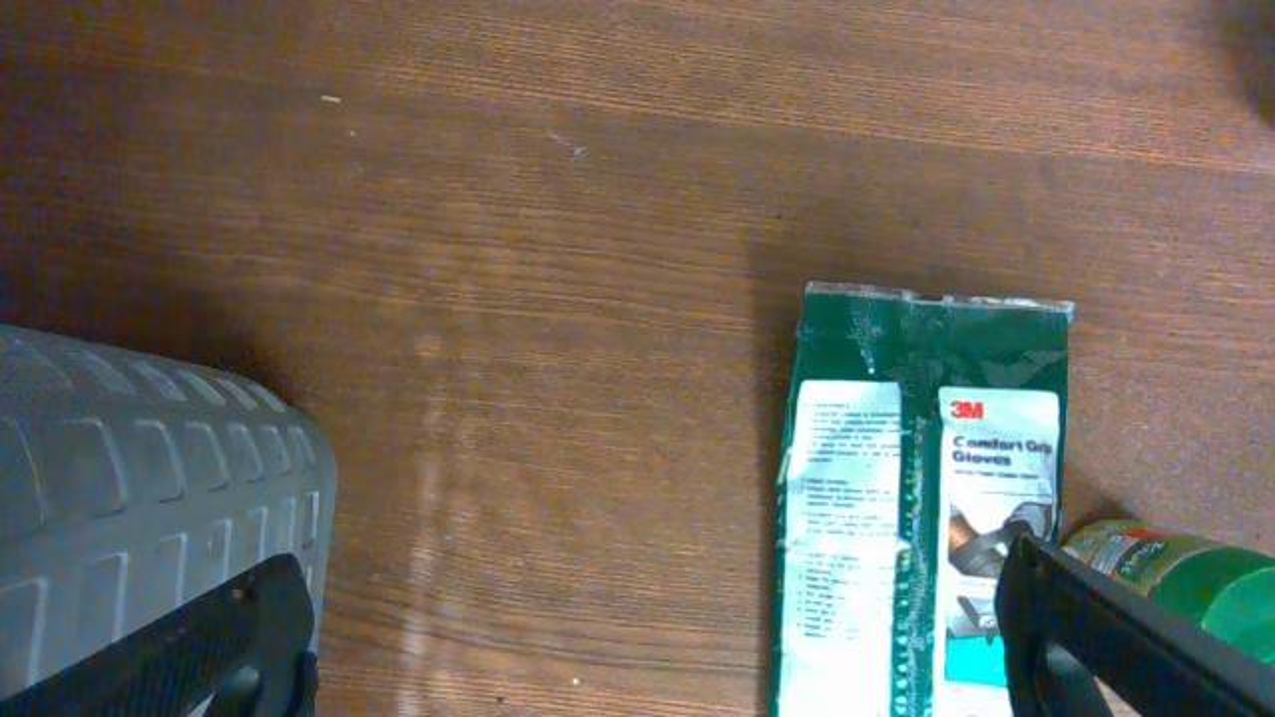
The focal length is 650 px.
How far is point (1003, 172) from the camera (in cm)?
31.9
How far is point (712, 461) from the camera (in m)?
0.312
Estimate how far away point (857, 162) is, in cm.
32.0
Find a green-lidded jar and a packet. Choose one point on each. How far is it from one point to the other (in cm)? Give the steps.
Green-lidded jar: at (1206, 578), depth ~ 23.2 cm
Packet: at (927, 397), depth ~ 30.1 cm
Offset in the image plane ~ 9.4 cm
Depth offset = 30.1 - 23.2 = 6.9 cm
Total distance = sqrt(offset in the image plane**2 + depth offset**2) = sqrt(9.4**2 + 6.9**2) = 11.7 cm
